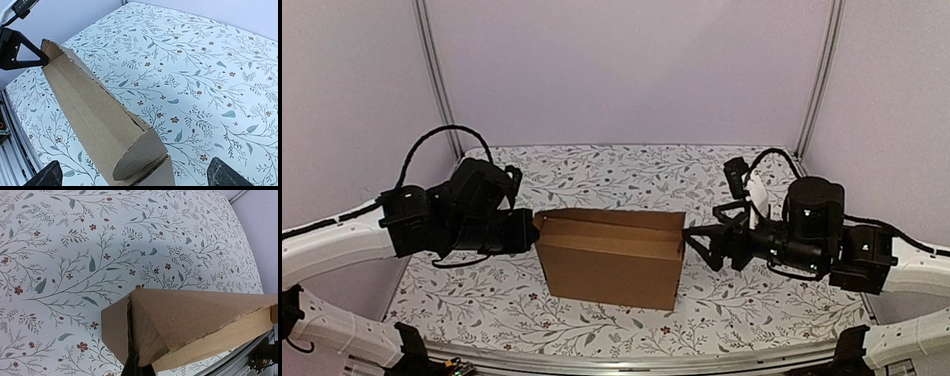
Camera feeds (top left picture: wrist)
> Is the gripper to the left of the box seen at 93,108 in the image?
no
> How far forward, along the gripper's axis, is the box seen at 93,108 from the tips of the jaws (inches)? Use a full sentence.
The approach depth from the fingertips to the box seen at 93,108 is about 5.6 in.
